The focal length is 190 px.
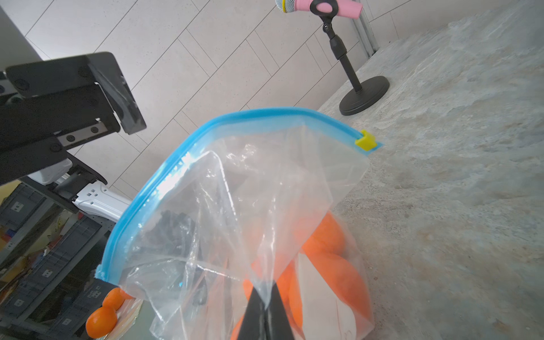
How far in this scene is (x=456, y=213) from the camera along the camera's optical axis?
20.5 centimetres

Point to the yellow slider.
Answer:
(365, 139)

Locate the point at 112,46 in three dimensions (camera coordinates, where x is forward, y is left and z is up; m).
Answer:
(0.564, 0.447, 0.366)

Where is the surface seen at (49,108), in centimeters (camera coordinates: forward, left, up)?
(16.6, 18.7, 5.8)

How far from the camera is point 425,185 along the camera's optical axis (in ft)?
0.806

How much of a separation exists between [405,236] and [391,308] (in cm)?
7.8

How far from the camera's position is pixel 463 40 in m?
0.372

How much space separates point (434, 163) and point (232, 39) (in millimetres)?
630

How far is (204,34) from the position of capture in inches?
23.45

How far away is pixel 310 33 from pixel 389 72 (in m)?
0.307

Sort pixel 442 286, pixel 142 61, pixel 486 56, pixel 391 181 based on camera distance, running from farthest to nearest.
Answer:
pixel 142 61
pixel 486 56
pixel 391 181
pixel 442 286

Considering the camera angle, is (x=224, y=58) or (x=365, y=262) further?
(x=224, y=58)

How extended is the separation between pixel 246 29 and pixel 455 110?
589 mm

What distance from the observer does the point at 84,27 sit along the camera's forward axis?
21.18 inches

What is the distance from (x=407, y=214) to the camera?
23.9cm

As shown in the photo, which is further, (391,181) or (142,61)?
(142,61)

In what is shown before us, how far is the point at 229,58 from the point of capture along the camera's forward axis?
63.1cm

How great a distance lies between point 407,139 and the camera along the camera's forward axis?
314 millimetres
